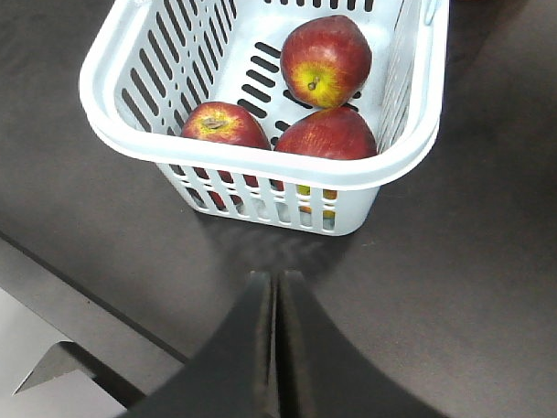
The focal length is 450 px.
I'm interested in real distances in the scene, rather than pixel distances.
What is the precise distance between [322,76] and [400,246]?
5.91 inches

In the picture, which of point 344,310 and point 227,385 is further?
point 344,310

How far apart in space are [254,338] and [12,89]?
18.89 inches

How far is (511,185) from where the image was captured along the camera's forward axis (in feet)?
1.291

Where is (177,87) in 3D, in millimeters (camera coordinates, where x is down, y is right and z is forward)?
(-94, -78, 347)

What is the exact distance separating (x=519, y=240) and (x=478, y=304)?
67 mm

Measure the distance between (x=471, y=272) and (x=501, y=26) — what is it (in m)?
0.274

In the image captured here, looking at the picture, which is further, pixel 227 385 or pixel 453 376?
pixel 453 376

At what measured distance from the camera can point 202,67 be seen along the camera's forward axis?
0.387m

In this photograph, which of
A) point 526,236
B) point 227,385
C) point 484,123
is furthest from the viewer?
point 484,123

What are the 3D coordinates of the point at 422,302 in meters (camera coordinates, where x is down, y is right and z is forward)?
(0.071, 0.109, 0.351)

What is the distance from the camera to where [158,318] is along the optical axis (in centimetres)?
34.2

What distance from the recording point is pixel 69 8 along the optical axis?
1.688 ft

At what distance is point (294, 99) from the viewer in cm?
42.4

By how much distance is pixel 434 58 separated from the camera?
0.249 meters

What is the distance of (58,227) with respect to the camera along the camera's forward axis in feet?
1.251

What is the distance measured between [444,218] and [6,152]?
0.395m

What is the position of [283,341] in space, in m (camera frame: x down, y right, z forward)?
(0.028, 0.001, 0.098)

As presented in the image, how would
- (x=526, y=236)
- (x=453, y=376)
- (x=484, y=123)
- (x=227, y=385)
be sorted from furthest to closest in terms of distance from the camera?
(x=484, y=123) > (x=526, y=236) > (x=453, y=376) > (x=227, y=385)

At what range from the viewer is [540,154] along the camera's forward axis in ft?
1.333

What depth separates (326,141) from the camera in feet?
1.052

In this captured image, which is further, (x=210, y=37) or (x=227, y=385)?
(x=210, y=37)

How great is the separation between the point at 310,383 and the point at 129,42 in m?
0.261
